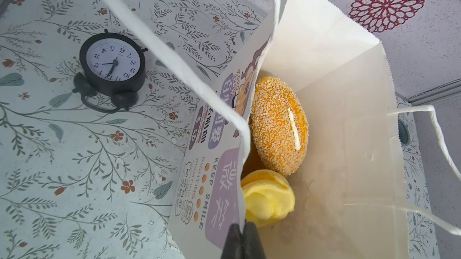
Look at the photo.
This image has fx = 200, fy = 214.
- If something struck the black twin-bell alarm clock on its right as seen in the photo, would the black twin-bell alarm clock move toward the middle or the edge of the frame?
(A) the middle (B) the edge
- B
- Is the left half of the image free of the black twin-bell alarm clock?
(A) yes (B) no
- B
